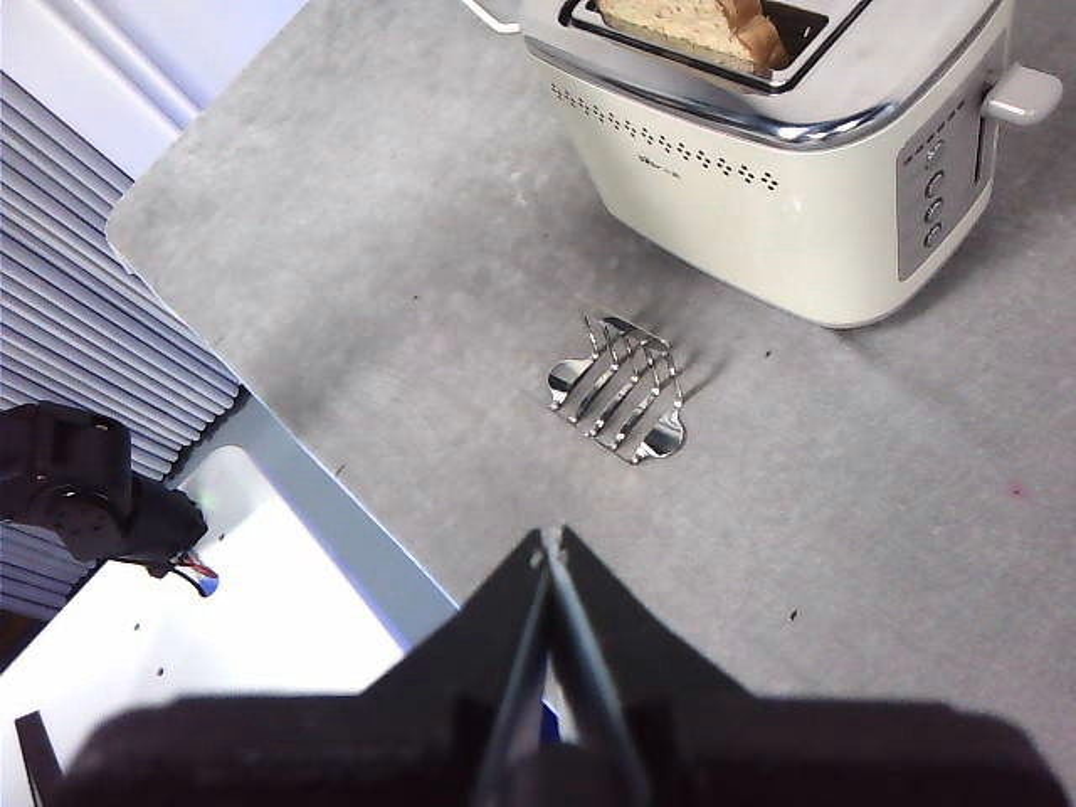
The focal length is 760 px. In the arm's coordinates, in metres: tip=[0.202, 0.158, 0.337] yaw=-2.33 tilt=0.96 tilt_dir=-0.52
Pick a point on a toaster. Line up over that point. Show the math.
Toaster: pixel (819, 184)
Going straight down, the gripper lands at: (756, 779)
Error right in the picture ≈ 0.075 m
Error up in the picture ≈ 0.231 m
Picture right, in the arm's axes = (cos(yaw), sin(yaw)) = (cos(-2.33), sin(-2.33)) = (-0.688, -0.725)
Picture up, in the arm's axes = (-sin(yaw), cos(yaw)) = (0.725, -0.688)
Move = error right × picture right + error up × picture up = 0.075 × (-0.688, -0.725) + 0.231 × (0.725, -0.688) = (0.116, -0.213) m
Goal = tip + move = (0.202, 0.158) + (0.116, -0.213) = (0.318, -0.055) m
Length of the move = √(0.116² + (-0.213)²) = 0.243 m
Lined up to begin with (within 0.02 m)? 0.243 ≥ 0.02, so no
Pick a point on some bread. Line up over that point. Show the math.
Bread: pixel (712, 29)
Going straight down, the gripper lands at: (756, 779)
Error right in the picture ≈ 0.040 m (as if seen from straight overhead; perspective puts the point's pixel left of the landing spot)
Error up in the picture ≈ 0.297 m
Picture right, in the arm's axes = (cos(yaw), sin(yaw)) = (cos(-2.33), sin(-2.33)) = (-0.688, -0.725)
Picture up, in the arm's axes = (-sin(yaw), cos(yaw)) = (0.725, -0.688)
Move = error right × picture right + error up × picture up = 0.040 × (-0.688, -0.725) + 0.297 × (0.725, -0.688) = (0.188, -0.233) m
Goal = tip + move = (0.202, 0.158) + (0.188, -0.233) = (0.390, -0.075) m
Length of the move = √(0.188² + (-0.233)²) = 0.299 m
Lined up to begin with (within 0.02 m)? 0.299 ≥ 0.02, so no
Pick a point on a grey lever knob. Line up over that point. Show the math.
Grey lever knob: pixel (1026, 96)
Going straight down, the gripper lands at: (756, 779)
Error right in the picture ≈ 0.171 m
Error up in the picture ≈ 0.263 m
Picture right, in the arm's axes = (cos(yaw), sin(yaw)) = (cos(-2.33), sin(-2.33)) = (-0.688, -0.725)
Picture up, in the arm's axes = (-sin(yaw), cos(yaw)) = (0.725, -0.688)
Move = error right × picture right + error up × picture up = 0.171 × (-0.688, -0.725) + 0.263 × (0.725, -0.688) = (0.073, -0.305) m
Goal = tip + move = (0.202, 0.158) + (0.073, -0.305) = (0.275, -0.147) m
Length of the move = √(0.073² + (-0.305)²) = 0.314 m
Lined up to begin with (within 0.02 m)? 0.314 ≥ 0.02, so no
